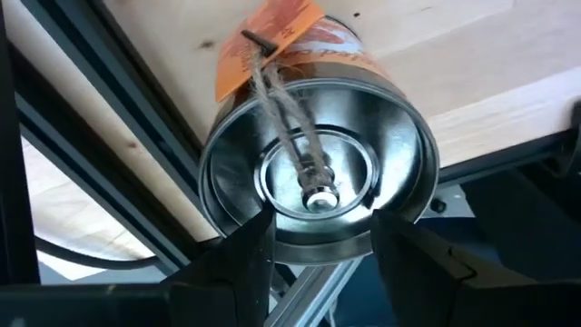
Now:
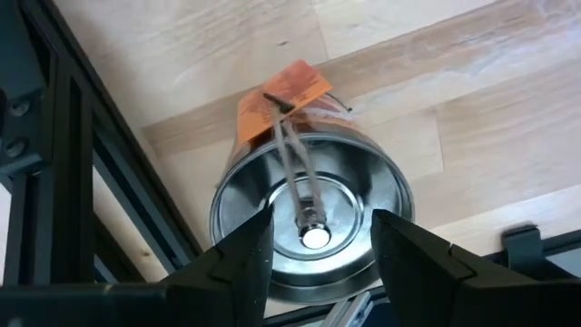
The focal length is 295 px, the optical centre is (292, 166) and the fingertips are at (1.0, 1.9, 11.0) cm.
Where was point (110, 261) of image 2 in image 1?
[87, 152]
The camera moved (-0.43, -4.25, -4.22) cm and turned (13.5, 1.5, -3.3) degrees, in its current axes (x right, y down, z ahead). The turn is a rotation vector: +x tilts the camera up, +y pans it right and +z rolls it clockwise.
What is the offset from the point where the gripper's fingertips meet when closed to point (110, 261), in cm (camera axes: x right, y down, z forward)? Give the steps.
Match in image 1: (87, 152)
Lens distortion: small
Corrected for the turn = (87, 152) rotated by (-13.5, -1.5, 3.3) degrees = (72, 210)
Parallax in y = 210 - 261 = -51 px
Pixels from centre = 210 - 166 = 44 px
Depth = (focal length * move down - pixels from centre * move ahead) / parallax = (295 * (-4.25) - 44 * (-4.22)) / (-51) = (-1253.75 - (-185.68)) / (-51) = -1068.07 / (-51) = 20.9 cm
Right of the camera ≈ -13.1 cm
Down from the camera ≈ 6.7 cm
Offset = (right, down, depth) - fingertips = (-13.1, 6.7, 20.9) - (1.0, 1.9, 11.0) = (-14.1, 4.8, 9.9) cm
Between the fingers? no
